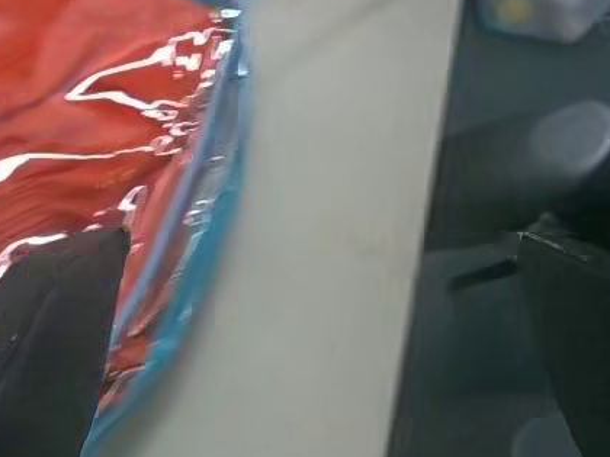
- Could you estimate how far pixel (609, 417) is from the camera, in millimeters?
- It's about 76 mm away.
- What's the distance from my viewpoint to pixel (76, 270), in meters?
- Roughly 0.077 m.
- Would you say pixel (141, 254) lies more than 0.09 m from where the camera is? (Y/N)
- Y
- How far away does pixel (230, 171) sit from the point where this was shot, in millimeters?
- 236 mm, roughly.
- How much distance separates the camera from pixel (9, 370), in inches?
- It's 2.3 in away.
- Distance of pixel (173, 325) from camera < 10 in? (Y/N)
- Y
